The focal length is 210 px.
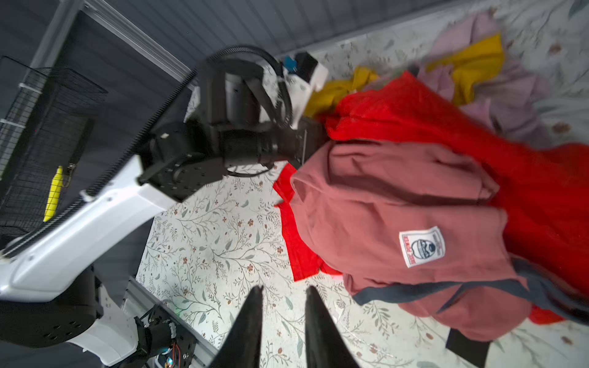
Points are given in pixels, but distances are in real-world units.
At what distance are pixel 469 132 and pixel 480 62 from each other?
6.33 inches

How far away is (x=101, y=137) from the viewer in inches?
25.14

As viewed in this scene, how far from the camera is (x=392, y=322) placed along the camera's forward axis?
30.8 centimetres

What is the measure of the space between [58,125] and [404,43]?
84.7 cm

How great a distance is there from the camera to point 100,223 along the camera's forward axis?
0.750 feet

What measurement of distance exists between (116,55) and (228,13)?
0.40 m

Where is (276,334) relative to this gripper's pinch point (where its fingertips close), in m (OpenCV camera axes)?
(-0.013, 0.229, 0.304)

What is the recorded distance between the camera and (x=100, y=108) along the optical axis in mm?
630

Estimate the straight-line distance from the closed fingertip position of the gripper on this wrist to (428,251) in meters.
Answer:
0.19

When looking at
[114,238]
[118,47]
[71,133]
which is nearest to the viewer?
[114,238]

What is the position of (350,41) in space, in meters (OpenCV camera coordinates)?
(0.153, -0.300, 0.478)

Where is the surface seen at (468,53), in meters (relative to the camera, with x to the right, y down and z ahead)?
(0.285, -0.181, 0.318)

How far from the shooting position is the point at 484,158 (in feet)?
0.73

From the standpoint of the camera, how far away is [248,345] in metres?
0.06

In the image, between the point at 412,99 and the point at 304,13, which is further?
the point at 304,13

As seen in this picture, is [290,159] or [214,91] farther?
[290,159]

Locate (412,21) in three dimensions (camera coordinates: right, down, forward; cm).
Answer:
(25.6, -29.6, 41.1)

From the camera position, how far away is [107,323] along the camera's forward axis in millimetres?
333

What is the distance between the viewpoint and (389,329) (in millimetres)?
308

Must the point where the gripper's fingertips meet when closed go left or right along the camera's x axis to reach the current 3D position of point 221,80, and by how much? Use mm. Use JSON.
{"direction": "left", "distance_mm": 63}

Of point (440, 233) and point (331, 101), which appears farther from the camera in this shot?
point (331, 101)

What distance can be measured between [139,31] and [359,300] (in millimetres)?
921

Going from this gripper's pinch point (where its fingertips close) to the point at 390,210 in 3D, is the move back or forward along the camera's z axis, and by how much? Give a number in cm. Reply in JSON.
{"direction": "forward", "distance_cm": 13.5}

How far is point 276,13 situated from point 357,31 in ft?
0.67

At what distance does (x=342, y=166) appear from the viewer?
0.873 feet

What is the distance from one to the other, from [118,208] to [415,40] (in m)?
0.54

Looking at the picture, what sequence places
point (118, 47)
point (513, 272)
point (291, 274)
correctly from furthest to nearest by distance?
point (118, 47)
point (291, 274)
point (513, 272)
